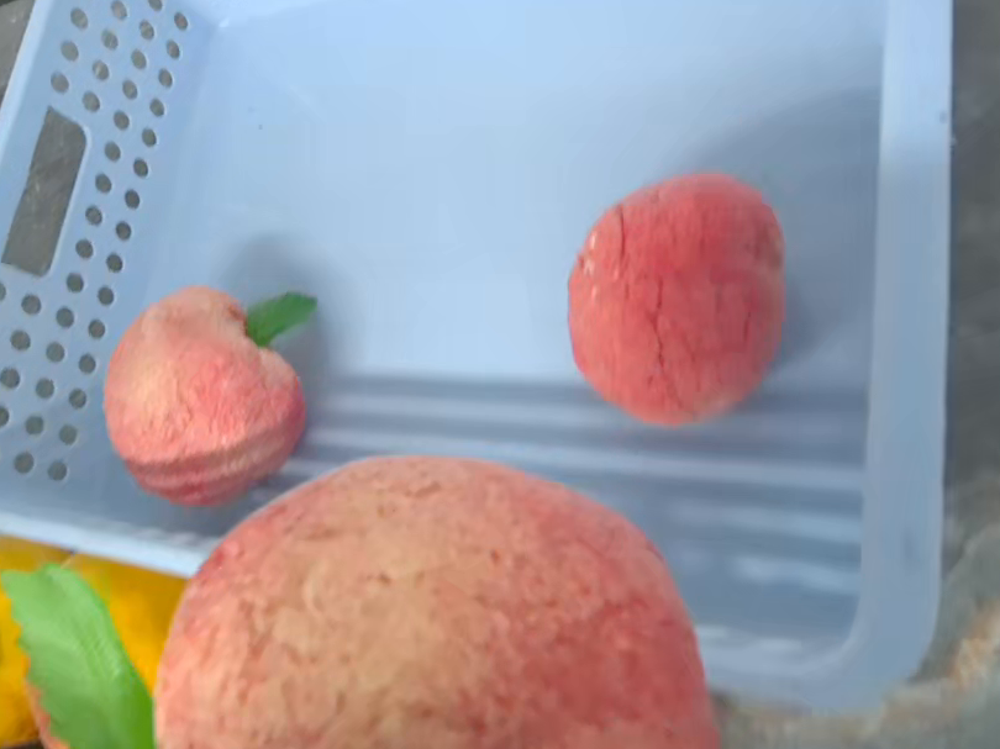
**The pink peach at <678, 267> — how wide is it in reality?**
I'd estimate 0.050 m.

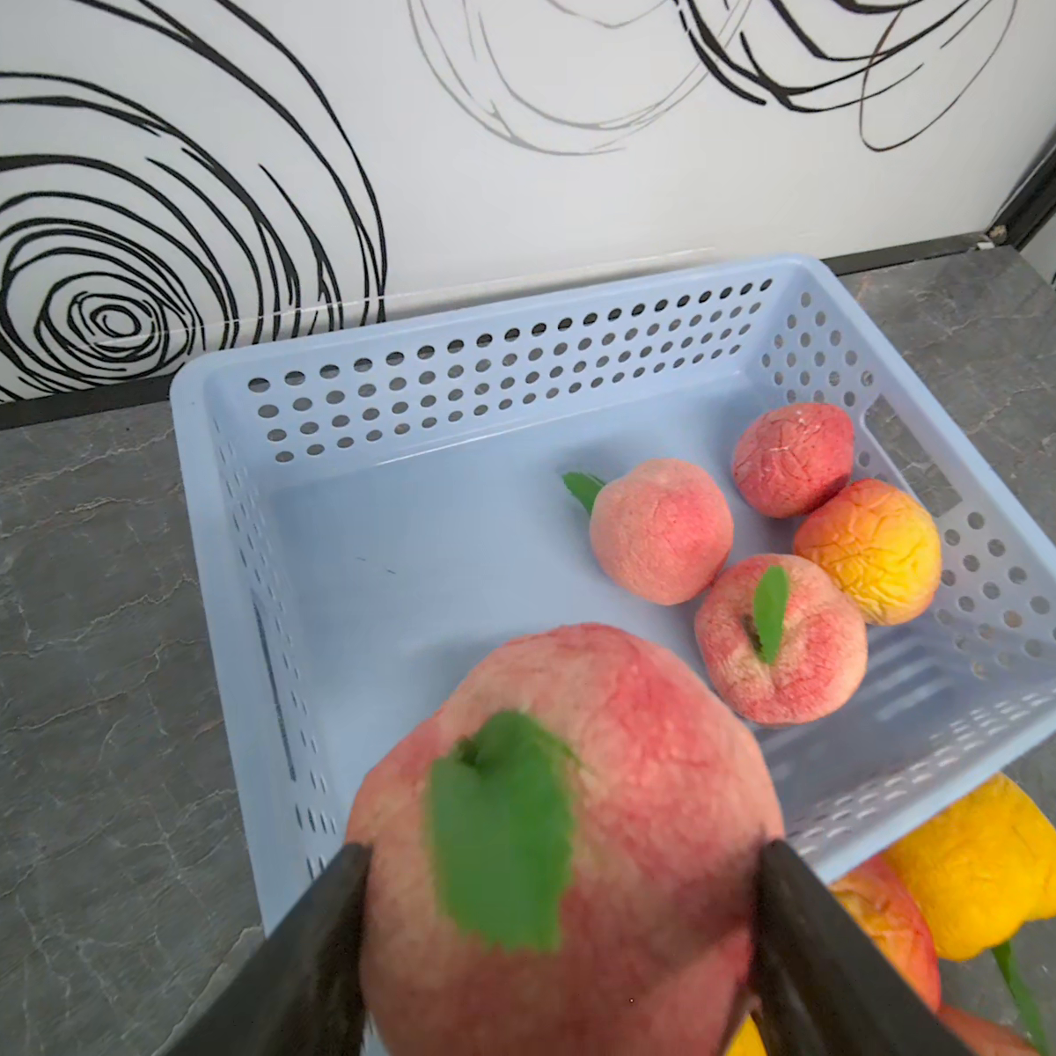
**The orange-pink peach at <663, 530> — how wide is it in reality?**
I'd estimate 0.064 m.

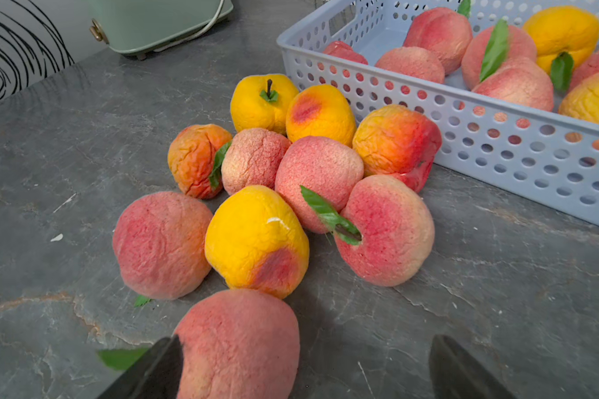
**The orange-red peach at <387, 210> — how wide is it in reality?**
I'd estimate 0.058 m.

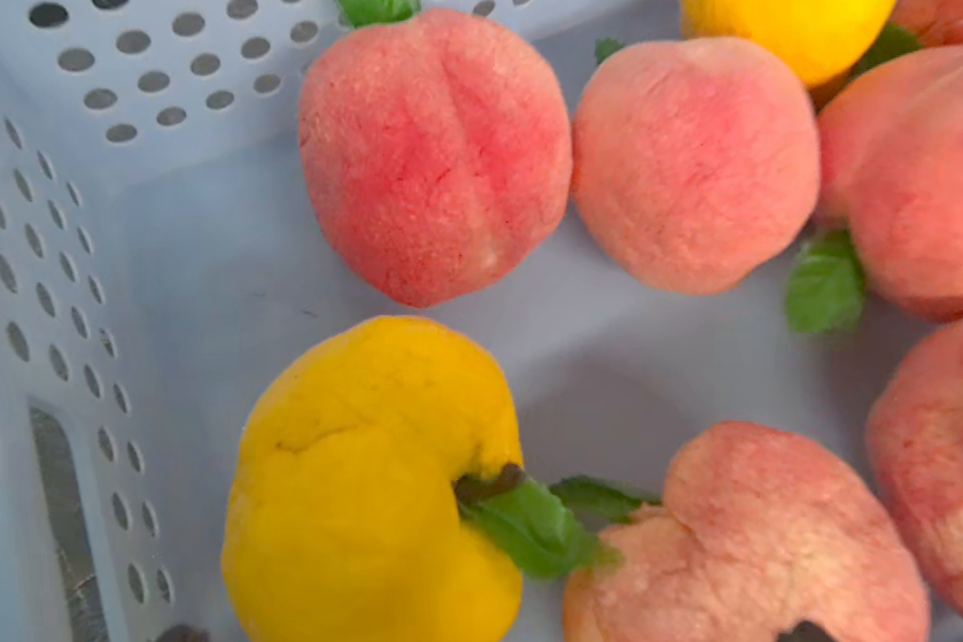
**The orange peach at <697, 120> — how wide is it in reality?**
I'd estimate 0.061 m.

